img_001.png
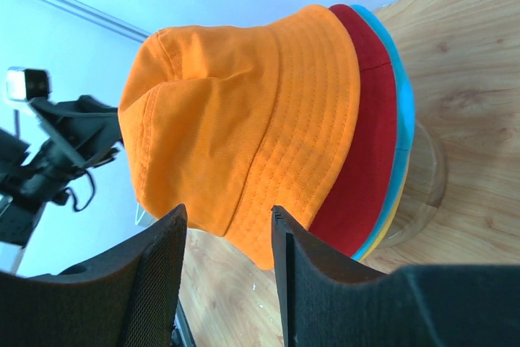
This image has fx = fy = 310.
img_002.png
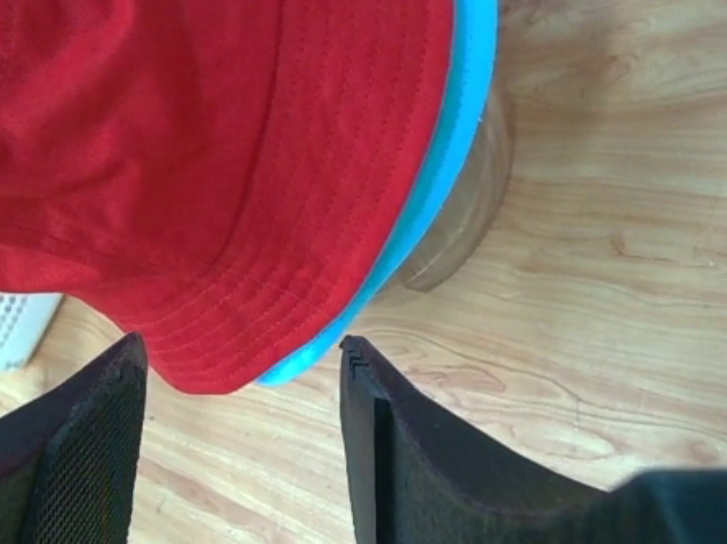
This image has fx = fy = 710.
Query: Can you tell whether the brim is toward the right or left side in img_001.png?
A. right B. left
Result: A
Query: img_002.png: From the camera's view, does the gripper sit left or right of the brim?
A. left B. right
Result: B
